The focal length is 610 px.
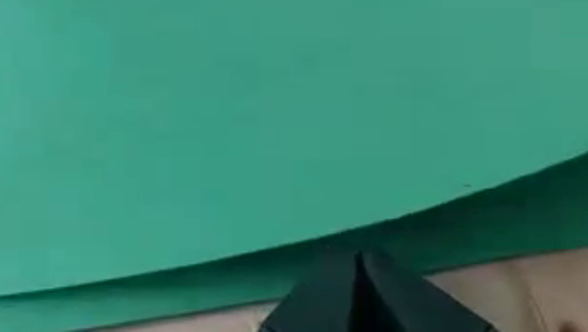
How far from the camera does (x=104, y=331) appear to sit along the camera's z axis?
112 millimetres

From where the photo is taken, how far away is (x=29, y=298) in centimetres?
11.6

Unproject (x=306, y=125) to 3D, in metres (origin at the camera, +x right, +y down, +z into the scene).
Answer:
(0.003, -0.009, 0.143)

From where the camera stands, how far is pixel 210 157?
0.451 feet

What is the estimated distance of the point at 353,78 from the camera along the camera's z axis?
152mm

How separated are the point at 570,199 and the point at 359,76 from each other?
0.057 m

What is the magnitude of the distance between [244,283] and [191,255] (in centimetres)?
1.2

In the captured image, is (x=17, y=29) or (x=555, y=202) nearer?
(x=555, y=202)

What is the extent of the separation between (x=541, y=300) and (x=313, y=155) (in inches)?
2.16

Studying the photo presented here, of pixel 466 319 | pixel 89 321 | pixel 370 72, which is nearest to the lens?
pixel 466 319

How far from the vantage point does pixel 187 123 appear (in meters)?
0.145

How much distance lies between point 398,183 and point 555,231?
33 mm

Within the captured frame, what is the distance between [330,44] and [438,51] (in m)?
0.028

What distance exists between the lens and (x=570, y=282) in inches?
4.55

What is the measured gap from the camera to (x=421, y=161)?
13.2 cm

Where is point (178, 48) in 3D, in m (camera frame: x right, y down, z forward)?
(-0.031, -0.032, 0.165)

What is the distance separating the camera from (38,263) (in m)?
0.120

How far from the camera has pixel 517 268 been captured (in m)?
0.119

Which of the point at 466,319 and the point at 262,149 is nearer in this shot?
the point at 466,319

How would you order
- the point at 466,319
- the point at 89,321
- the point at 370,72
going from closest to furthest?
the point at 466,319, the point at 89,321, the point at 370,72

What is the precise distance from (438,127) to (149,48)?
0.262 feet

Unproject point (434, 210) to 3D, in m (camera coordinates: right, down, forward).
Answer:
(0.030, 0.009, 0.128)

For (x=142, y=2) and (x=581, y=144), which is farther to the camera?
(x=142, y=2)
